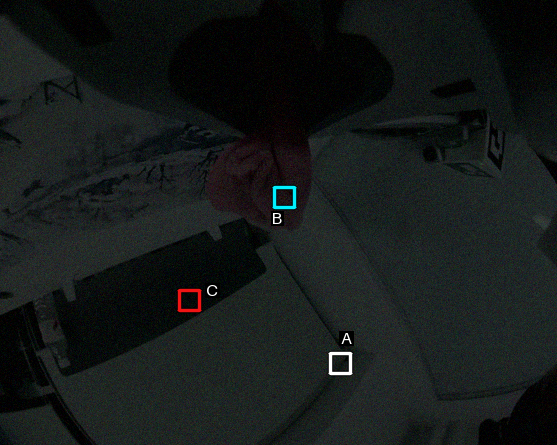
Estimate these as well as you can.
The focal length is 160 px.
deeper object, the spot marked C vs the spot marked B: the spot marked C
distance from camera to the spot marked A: 717 mm
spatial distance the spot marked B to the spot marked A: 1098 mm
